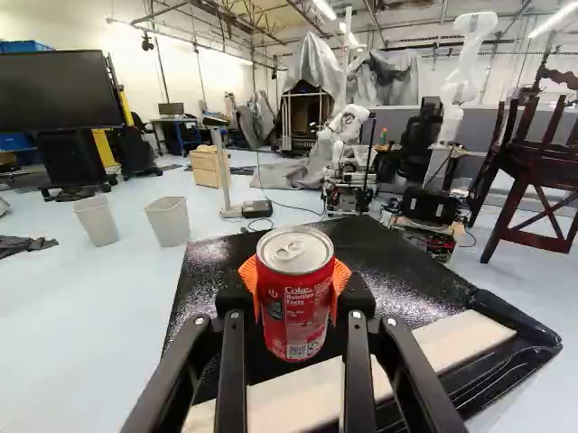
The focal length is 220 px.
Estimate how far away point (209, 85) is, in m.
6.842
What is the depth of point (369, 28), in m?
6.091
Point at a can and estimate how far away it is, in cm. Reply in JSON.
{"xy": [295, 259], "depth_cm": 14.4}
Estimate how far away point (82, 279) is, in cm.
159.4
